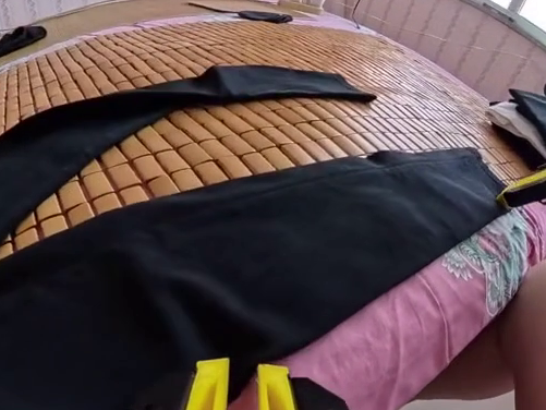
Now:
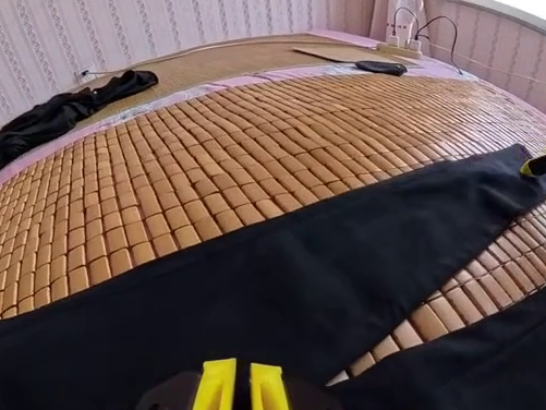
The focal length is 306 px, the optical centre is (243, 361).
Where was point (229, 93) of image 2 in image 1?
[96, 41]
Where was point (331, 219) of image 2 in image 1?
[111, 125]
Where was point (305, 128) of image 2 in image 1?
[141, 63]
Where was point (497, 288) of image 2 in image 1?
[262, 161]
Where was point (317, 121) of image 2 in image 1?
[156, 57]
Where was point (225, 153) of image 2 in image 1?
[59, 90]
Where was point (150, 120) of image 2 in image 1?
[19, 71]
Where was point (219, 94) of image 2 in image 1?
[88, 43]
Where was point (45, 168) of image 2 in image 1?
out of view
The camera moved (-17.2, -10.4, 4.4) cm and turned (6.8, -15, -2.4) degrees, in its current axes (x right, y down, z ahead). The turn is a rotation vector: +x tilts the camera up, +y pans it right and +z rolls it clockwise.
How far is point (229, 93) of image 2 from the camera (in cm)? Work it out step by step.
Match in image 1: (96, 41)
Lens distortion: too large to triangulate
Depth by eye ~ 61.7 cm
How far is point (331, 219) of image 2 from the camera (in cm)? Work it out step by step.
Match in image 1: (111, 125)
Lens distortion: too large to triangulate
Depth by eye ~ 32.5 cm
